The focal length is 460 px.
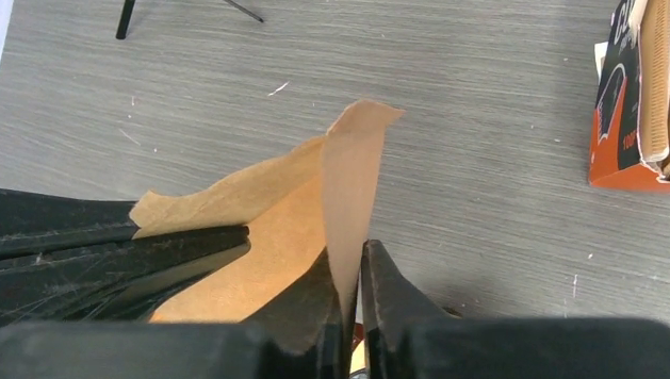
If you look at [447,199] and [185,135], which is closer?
[447,199]

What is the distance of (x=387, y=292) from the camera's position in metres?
0.096

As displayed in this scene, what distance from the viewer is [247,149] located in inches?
18.20

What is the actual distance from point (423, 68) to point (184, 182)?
0.884 feet

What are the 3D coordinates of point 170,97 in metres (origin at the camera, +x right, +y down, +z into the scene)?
(-0.175, -0.099, 0.507)

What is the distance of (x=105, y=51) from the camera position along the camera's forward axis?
1.809ft

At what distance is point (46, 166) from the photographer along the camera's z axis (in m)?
0.578

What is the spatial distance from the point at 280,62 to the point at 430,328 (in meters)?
0.445

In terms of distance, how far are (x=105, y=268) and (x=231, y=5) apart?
0.436 metres

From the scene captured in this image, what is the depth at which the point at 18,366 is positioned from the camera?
0.034 meters

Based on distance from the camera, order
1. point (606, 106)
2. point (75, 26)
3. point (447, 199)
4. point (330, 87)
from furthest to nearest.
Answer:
point (75, 26) → point (330, 87) → point (447, 199) → point (606, 106)

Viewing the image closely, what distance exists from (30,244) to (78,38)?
0.569 meters

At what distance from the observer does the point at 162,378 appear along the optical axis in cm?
3.3

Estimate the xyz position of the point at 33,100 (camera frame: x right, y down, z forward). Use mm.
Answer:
(-375, -111, 596)

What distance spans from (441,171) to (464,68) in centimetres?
8.9

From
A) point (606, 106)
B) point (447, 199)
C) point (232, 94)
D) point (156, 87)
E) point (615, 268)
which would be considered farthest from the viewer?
point (156, 87)

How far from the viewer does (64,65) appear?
0.578 m

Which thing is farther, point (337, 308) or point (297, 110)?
point (297, 110)

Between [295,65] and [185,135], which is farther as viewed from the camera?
[185,135]

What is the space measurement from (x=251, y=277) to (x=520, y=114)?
10.91 inches

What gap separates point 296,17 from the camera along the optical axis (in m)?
0.450

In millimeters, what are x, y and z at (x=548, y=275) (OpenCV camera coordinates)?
(164, 66, 342)

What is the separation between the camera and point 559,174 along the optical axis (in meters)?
0.344
